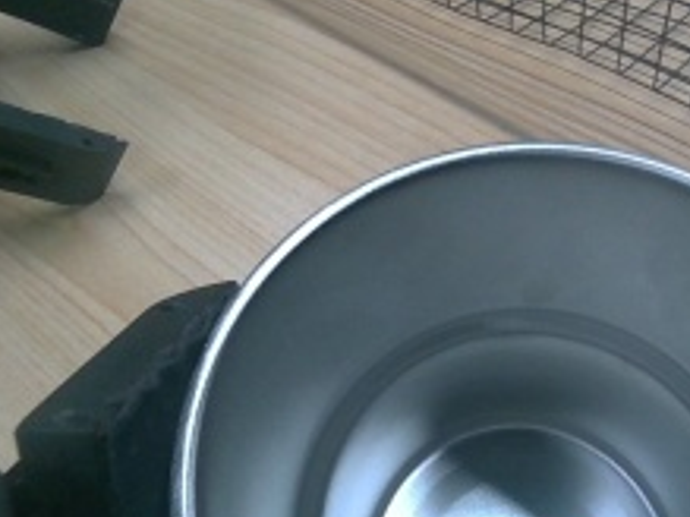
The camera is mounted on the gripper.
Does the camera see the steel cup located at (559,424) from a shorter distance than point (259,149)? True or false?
True.
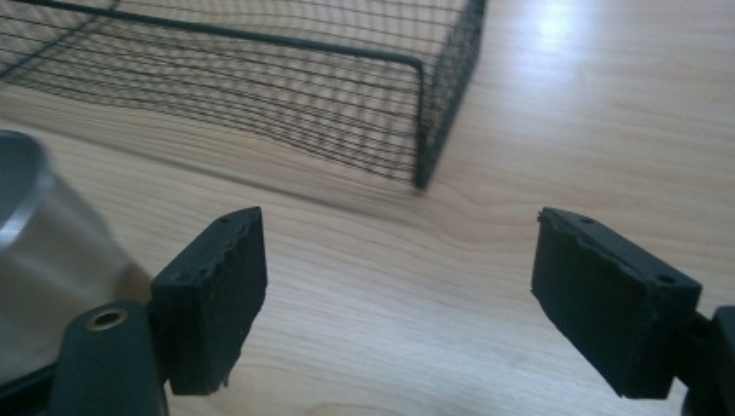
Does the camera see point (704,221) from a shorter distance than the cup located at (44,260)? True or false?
False.
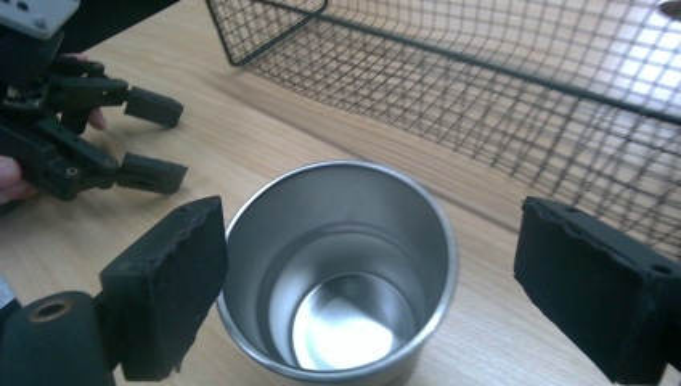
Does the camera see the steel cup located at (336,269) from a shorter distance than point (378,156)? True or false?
True.
